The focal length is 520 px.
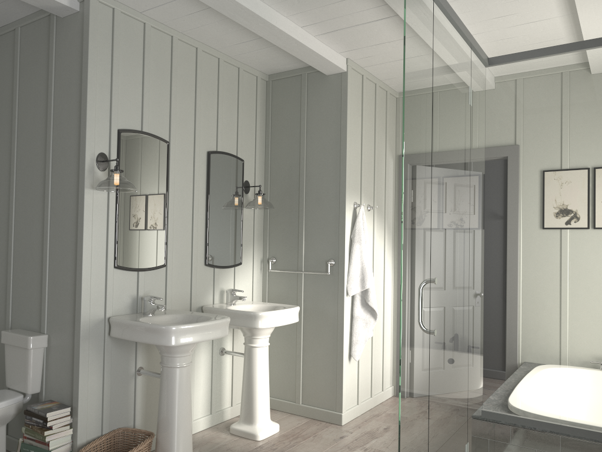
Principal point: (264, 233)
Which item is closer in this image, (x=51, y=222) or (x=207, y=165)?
(x=51, y=222)

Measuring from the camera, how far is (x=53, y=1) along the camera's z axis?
9.58 feet

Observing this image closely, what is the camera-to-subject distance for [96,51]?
9.84 ft

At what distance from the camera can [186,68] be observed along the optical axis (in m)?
3.61

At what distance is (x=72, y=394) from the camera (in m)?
2.96

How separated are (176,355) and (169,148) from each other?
1.35 meters

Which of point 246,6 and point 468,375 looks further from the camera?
point 246,6

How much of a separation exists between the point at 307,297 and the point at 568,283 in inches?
107

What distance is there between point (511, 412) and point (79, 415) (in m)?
2.28

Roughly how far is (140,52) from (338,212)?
1812 mm

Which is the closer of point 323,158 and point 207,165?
point 207,165

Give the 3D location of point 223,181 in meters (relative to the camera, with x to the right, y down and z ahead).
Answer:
(-0.31, -0.40, 3.91)

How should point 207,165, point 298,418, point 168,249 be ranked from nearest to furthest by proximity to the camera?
point 168,249
point 207,165
point 298,418

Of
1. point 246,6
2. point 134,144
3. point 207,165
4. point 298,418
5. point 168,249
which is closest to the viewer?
point 246,6

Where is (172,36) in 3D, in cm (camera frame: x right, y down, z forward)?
(-62, -133, 350)

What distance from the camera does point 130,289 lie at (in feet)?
10.5

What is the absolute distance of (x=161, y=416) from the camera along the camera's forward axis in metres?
3.02

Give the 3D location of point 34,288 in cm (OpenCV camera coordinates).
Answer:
(-143, 34, 322)

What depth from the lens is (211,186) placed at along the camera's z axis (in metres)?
3.81

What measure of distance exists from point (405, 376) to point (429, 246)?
45cm

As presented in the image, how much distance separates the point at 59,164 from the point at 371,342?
2.80 meters

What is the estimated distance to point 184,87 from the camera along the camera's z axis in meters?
3.60

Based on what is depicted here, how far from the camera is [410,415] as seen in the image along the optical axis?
1.74m
